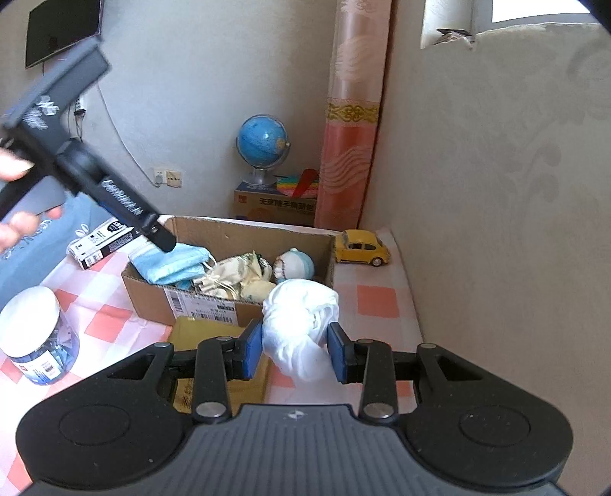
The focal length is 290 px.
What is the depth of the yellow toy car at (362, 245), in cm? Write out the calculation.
Actual size ≈ 4.9 cm
Opposite edges: (361, 262), (364, 230)
Size in the image = √((364 − 361)² + (262 − 230)²) = 32 px
Distance = focal length × actual size / size in the image = 290 × 4.9 / 32 = 44.4 cm
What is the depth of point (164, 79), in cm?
100.8
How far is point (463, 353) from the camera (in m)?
0.227
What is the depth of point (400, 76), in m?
0.527
